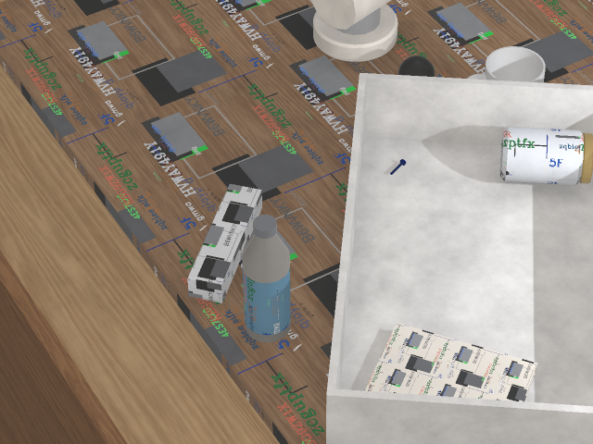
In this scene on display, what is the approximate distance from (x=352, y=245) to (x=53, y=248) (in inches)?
57.13

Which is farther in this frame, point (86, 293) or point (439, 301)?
point (86, 293)

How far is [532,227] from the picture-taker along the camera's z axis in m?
2.365

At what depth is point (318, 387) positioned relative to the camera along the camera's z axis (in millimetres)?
2167

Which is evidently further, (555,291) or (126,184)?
(126,184)

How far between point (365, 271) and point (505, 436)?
373 millimetres

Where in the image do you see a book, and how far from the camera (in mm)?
[448, 368], 2167 mm

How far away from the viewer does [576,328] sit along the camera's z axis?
223.1cm

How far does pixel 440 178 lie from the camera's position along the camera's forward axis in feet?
7.992

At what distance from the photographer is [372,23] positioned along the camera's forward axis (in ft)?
8.588

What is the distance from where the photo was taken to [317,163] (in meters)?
2.466

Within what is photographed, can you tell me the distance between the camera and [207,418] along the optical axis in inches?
128.86

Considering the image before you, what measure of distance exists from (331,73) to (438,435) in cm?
76.3

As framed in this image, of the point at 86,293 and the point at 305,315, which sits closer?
the point at 305,315

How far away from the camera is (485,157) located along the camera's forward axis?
2467 mm

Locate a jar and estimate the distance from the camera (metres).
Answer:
[546, 155], 2.371 metres

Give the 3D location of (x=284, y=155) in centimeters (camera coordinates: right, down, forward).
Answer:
(-1.7, -9.8, 247.8)

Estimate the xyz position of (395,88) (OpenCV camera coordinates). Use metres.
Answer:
(0.143, -0.194, 2.426)

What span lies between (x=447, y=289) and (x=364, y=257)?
5.04 inches
